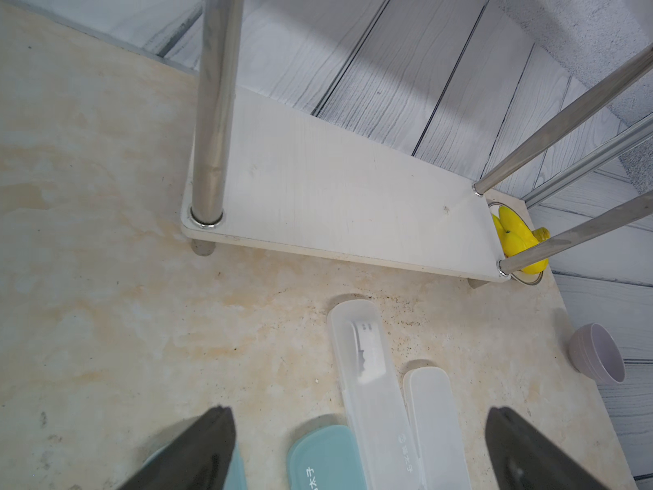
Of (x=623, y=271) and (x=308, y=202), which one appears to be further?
(x=623, y=271)

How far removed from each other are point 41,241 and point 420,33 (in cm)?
50.8

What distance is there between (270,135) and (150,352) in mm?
248

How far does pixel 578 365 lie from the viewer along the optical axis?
0.507m

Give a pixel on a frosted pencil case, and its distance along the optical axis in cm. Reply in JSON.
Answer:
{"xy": [374, 404], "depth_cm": 31.3}

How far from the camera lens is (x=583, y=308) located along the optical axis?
0.610m

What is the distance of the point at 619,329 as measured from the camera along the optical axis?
21.58 inches

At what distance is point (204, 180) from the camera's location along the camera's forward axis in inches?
8.77

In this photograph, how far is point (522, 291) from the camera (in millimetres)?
561

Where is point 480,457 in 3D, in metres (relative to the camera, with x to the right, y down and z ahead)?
(0.218, 0.281, 0.354)

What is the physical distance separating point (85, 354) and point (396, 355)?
0.326 meters

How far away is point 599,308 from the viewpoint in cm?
58.4

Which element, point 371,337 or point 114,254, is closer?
point 114,254

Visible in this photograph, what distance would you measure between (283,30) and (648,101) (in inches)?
28.54

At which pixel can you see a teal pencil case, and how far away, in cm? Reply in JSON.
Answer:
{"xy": [323, 459], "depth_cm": 26.3}

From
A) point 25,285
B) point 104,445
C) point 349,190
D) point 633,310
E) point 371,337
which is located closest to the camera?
point 104,445

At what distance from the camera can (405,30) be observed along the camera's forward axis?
1.341 feet

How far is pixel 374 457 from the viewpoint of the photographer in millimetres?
292

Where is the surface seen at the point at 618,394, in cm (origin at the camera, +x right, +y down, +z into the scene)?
(64.8, 30.9, 53.0)
